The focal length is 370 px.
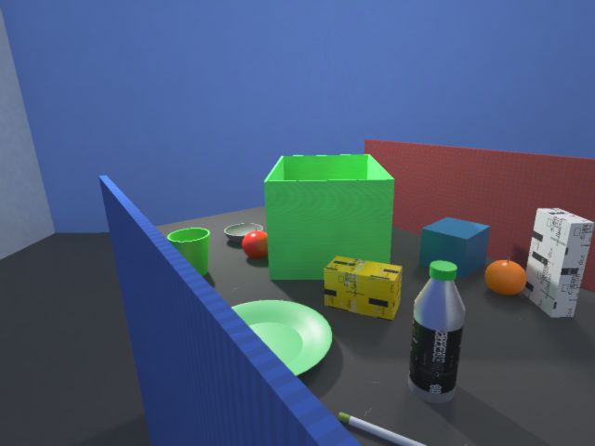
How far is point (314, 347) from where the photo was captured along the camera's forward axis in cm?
56.4

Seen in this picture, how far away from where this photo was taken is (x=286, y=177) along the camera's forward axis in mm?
1121

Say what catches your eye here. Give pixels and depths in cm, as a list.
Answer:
- box (557,260): 62.4 cm
- bottle (436,335): 44.0 cm
- bowl (241,230): 108.7 cm

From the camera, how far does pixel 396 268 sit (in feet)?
2.20

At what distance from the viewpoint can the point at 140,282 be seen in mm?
737

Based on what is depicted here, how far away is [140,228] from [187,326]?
0.763 feet

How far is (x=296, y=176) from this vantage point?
1117mm

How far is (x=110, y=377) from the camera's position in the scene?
1.77 metres

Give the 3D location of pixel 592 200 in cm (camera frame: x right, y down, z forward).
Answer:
(77.1, -5.9, 96.1)

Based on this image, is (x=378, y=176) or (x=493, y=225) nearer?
(x=378, y=176)

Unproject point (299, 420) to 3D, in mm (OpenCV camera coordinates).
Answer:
(1, 122, 227)

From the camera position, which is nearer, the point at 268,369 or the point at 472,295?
the point at 268,369

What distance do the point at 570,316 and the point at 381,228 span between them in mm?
359

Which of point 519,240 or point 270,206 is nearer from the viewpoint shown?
point 270,206

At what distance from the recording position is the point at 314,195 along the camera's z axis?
2.453 feet

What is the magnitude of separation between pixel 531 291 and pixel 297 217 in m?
0.47

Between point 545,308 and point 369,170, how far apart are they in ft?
1.82

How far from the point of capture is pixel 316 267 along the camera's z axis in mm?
796
